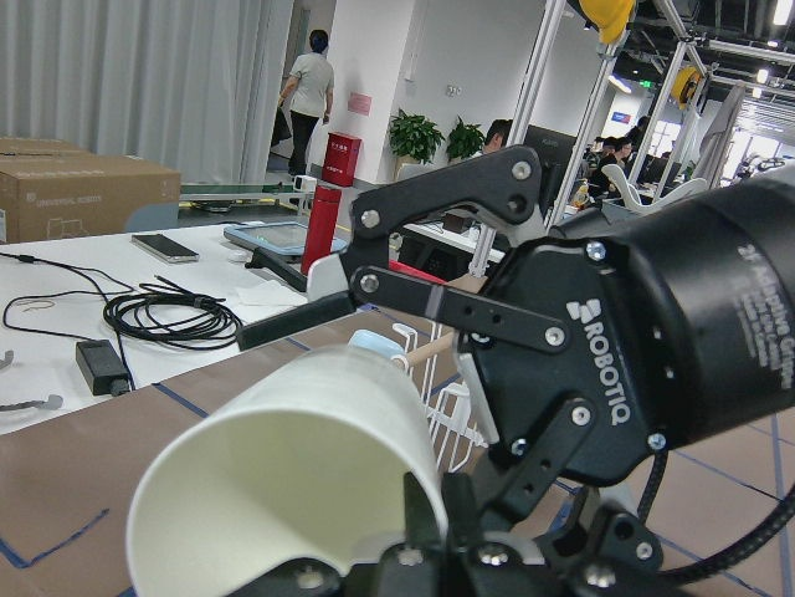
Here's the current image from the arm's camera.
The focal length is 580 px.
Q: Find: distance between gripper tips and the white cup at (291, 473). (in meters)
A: 0.064 m
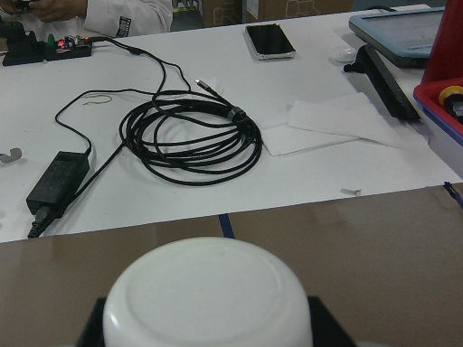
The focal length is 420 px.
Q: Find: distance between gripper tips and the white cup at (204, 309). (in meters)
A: 0.052 m
